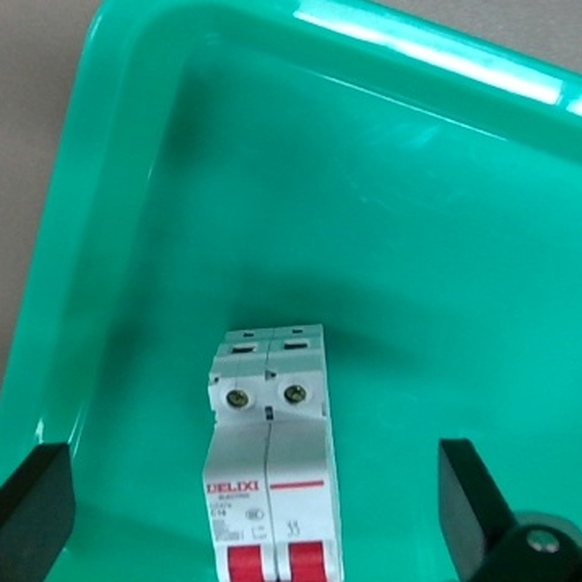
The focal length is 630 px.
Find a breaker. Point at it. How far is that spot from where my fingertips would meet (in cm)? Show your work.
Where the fingertips would meet: at (255, 452), depth: about 16.4 cm
Breaker: at (269, 477), depth: about 17.1 cm
Ahead = object depth - fingertip depth = 17.1 - 16.4 = 0.7 cm
Right of the fingertips: about 0.3 cm
Down from the fingertips: about 0.9 cm
Distance = sqrt(ahead^2 + right^2 + down^2) = sqrt(0.7^2 + 0.3^2 + 0.9^2) = 1.2 cm
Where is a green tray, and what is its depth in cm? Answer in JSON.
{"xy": [550, 269], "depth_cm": 22.2}
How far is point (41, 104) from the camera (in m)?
0.21
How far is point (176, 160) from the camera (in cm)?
21.8
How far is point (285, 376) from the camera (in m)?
0.19
